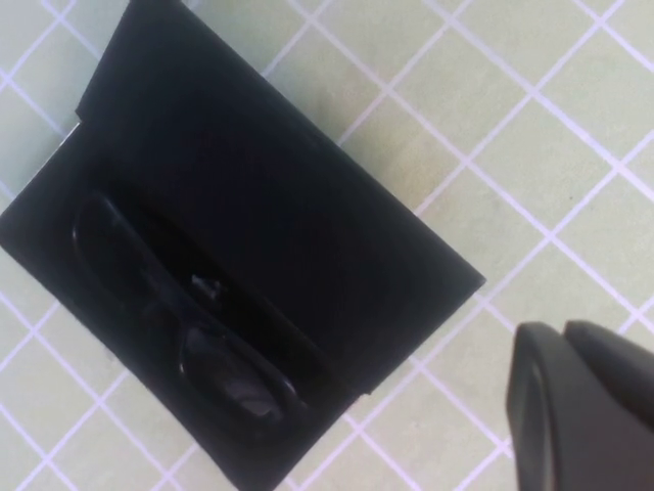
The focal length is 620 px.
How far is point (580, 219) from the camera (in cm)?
28.8
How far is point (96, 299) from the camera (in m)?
0.267
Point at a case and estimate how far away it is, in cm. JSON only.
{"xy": [275, 183], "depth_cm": 23.9}
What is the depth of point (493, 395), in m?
0.290
